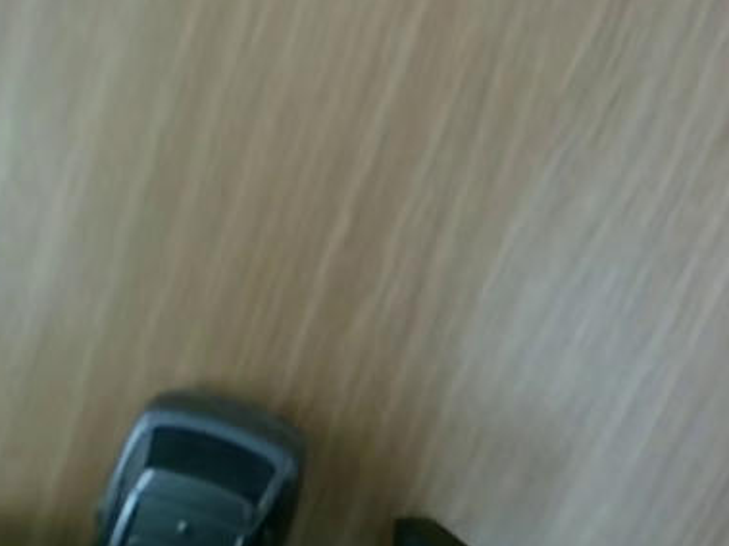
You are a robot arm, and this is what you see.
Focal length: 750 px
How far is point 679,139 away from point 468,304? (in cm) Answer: 3.8 centimetres
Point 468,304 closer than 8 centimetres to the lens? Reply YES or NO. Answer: NO
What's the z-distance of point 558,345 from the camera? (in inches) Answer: 4.5 inches
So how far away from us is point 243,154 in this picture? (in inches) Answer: 4.3 inches
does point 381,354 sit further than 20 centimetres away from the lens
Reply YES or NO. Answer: NO
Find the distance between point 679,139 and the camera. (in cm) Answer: 11.4 centimetres
